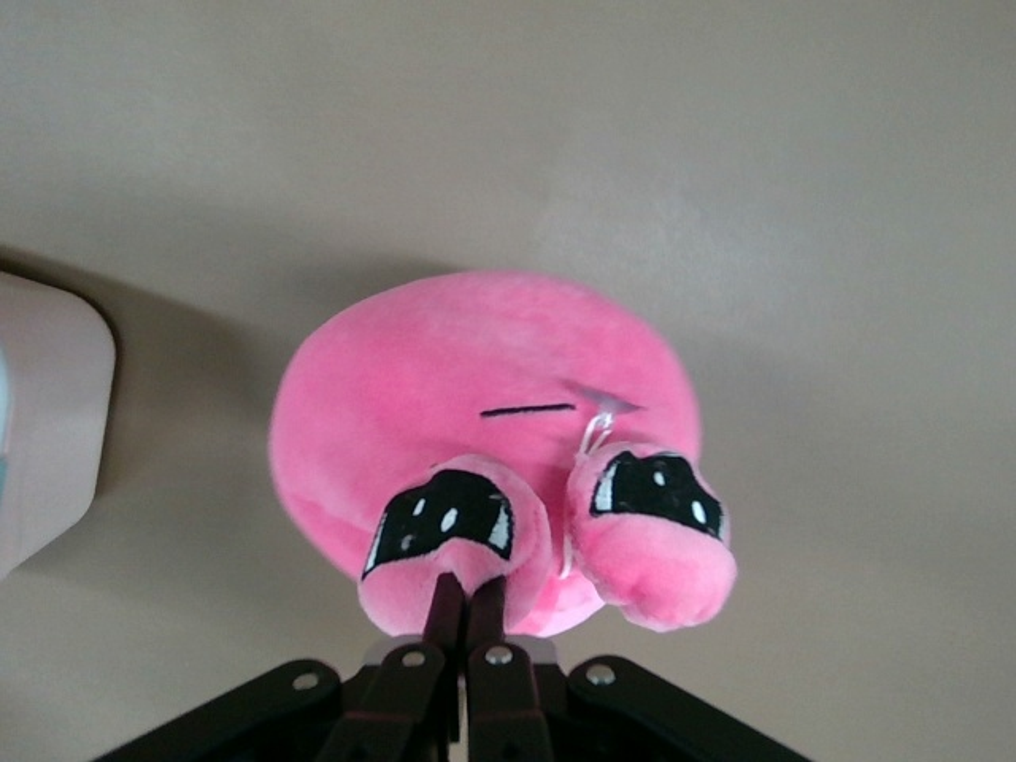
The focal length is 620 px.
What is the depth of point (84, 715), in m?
0.537
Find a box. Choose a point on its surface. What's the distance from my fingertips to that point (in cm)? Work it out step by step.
Where the fingertips would meet: at (471, 607), depth ≈ 16.4 cm
Box: at (50, 429), depth ≈ 38.4 cm
Ahead = object depth − fingertip depth = 38.4 − 16.4 = 22.0 cm
Right of the fingertips ≈ -28.0 cm
Down from the fingertips ≈ -3.1 cm
Straight-line distance = √(ahead² + right² + down²) = √(22.0² + (-28.0)² + (-3.1)²) = 35.7 cm
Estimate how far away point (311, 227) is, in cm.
44.5
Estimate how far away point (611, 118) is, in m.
0.423
